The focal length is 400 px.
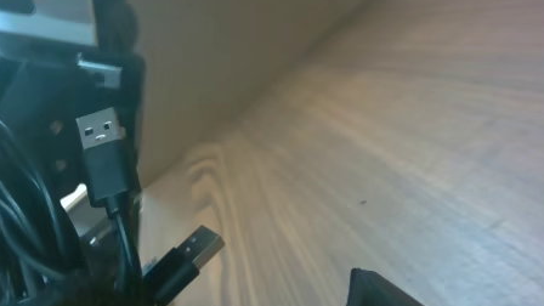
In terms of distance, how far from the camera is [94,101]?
0.17m

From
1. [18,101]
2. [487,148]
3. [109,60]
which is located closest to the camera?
[18,101]

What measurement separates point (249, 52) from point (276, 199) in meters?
0.49

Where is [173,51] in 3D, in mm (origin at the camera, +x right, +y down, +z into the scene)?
(-234, -238, 900)

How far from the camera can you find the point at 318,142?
61.4cm

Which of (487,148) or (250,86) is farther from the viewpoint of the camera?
(250,86)

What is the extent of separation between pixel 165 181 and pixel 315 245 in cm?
57.6

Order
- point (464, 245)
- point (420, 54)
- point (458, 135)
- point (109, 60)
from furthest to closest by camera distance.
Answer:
point (420, 54) > point (458, 135) > point (464, 245) > point (109, 60)

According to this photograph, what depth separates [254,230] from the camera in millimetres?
549

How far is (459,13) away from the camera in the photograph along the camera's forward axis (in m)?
0.64

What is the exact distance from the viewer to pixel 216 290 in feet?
1.65

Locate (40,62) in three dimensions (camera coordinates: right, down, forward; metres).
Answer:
(-0.096, -0.038, 0.153)

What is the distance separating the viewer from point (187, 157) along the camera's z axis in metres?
0.96

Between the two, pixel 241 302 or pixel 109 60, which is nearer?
pixel 109 60

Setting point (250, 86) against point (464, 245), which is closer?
point (464, 245)

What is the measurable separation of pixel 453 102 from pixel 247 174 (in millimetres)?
340

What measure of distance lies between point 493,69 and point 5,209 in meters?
0.52

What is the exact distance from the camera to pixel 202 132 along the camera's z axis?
980 mm

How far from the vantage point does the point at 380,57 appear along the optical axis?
27.51 inches

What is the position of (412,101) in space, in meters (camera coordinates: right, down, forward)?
(0.183, -0.069, 0.544)

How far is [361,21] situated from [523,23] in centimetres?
41.4

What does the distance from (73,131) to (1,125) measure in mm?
36

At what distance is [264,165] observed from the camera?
2.208 ft
